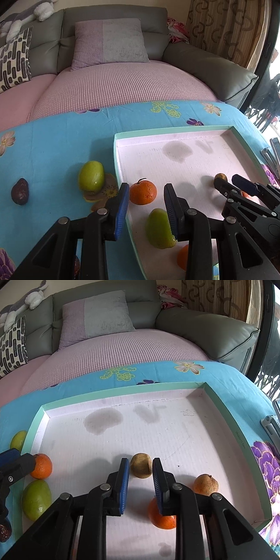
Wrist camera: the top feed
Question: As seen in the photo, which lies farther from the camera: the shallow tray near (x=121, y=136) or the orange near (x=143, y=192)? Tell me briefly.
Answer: The shallow tray is farther.

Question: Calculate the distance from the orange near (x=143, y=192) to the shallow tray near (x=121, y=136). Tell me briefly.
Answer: 10.6 centimetres

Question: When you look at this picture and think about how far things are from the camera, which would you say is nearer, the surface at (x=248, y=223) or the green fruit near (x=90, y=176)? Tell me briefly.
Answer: The surface at (x=248, y=223), I think.

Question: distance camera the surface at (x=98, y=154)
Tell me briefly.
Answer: 21.9 centimetres or so.

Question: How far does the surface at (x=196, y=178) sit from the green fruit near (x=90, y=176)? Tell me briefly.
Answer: Roughly 16.5 centimetres.

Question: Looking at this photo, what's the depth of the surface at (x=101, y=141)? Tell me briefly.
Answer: Somewhere near 23.9 centimetres.

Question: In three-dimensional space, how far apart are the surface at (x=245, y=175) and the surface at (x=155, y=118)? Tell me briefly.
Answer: Estimated: 24.2 centimetres.

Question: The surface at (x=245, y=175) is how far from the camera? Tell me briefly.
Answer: 21.0 centimetres, roughly.

